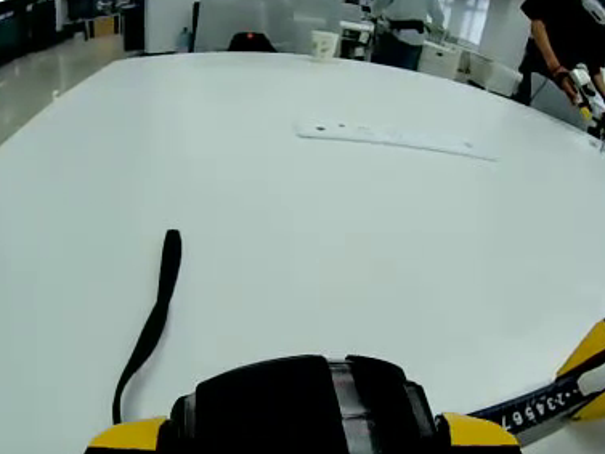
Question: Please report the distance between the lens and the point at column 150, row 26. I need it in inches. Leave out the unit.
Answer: 170.1

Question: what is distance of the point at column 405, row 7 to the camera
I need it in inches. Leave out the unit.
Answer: 95.5

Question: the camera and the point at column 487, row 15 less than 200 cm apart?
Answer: No.

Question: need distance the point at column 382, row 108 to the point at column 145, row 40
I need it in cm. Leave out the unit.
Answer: 552.4

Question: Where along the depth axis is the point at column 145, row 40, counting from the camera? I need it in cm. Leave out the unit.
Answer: 446.1

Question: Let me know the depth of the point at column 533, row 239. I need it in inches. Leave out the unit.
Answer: 11.9

